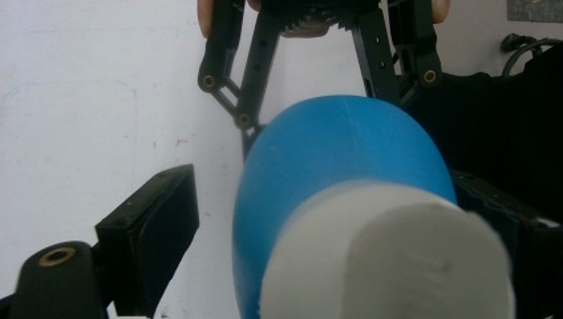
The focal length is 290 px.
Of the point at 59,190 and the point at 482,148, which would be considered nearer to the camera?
the point at 59,190

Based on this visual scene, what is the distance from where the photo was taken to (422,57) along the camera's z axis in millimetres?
123

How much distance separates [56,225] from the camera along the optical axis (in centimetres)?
35.8

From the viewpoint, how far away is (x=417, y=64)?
124mm

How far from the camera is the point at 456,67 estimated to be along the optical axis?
1041 millimetres

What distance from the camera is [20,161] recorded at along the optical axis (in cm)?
36.7

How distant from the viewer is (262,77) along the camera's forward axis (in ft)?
0.412

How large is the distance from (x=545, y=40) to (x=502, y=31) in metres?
0.168

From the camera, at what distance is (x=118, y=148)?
0.369 metres

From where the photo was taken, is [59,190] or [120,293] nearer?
[120,293]

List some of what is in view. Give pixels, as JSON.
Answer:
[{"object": "cap", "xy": [391, 259]}]

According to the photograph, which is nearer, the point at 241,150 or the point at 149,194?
the point at 149,194

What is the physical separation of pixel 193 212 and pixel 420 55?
11.5 cm

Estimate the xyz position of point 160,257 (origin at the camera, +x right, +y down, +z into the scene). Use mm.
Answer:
(-33, 27, 78)

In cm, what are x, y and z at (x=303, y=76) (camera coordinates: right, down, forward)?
(2.8, -11.0, 37.9)

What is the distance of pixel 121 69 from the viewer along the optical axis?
38.0cm

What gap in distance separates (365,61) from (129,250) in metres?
0.111

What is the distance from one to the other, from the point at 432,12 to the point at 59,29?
1.526ft
